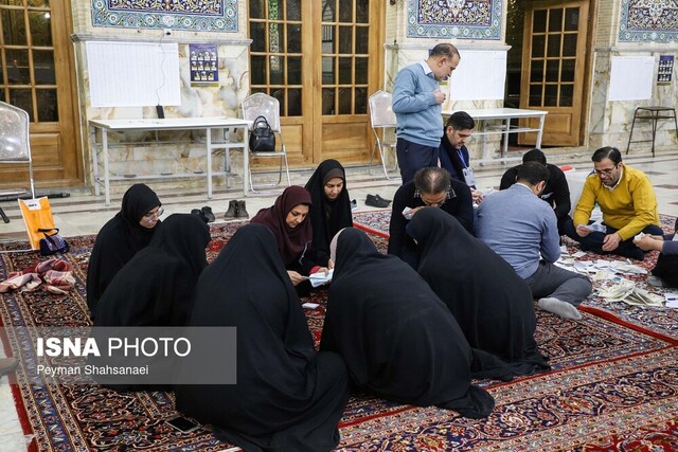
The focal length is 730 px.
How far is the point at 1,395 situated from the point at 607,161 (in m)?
3.25

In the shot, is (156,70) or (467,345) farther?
(156,70)

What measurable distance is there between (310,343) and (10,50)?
4.82 m

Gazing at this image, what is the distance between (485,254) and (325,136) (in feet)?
16.1

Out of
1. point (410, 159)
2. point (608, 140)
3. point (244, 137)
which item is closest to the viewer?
point (410, 159)

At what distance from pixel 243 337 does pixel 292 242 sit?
1.46 m

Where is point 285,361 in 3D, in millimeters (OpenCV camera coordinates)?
(-160, 404, 2168)

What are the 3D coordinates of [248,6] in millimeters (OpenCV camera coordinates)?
(-850, -2057, 6820)

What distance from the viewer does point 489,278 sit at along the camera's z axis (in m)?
2.66

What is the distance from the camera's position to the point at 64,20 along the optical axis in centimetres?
613

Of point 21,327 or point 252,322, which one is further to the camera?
point 21,327

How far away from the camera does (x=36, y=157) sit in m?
6.23

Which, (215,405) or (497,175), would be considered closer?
(215,405)

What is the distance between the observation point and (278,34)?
23.0ft

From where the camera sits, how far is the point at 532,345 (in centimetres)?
284

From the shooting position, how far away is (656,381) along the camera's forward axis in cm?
266

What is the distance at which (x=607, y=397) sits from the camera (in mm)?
2533

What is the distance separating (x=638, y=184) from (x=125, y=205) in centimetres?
284

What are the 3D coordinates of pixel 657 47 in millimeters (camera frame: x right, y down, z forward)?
(4023, -2262, 9188)

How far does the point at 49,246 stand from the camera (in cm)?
436

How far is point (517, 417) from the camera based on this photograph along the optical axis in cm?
238

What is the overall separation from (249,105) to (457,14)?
2560mm

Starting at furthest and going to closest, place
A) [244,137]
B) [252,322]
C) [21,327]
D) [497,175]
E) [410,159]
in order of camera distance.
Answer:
[497,175] → [244,137] → [410,159] → [21,327] → [252,322]
